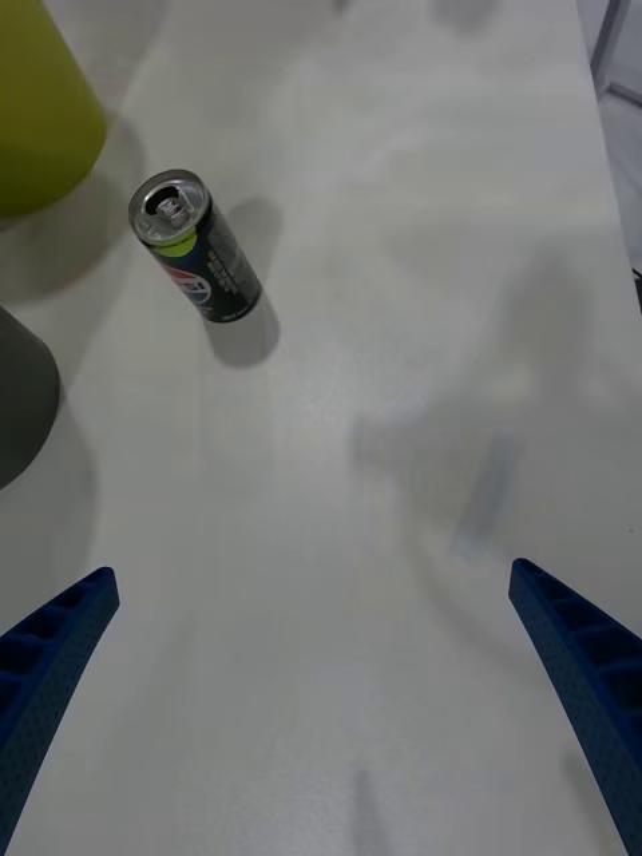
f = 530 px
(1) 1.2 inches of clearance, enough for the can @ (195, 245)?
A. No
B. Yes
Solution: A
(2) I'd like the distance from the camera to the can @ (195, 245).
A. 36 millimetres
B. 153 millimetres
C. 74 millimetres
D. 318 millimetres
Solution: D
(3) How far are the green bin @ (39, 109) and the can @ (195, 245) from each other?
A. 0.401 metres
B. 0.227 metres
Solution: B
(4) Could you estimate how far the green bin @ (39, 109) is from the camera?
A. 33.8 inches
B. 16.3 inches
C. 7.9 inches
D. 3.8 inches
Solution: B
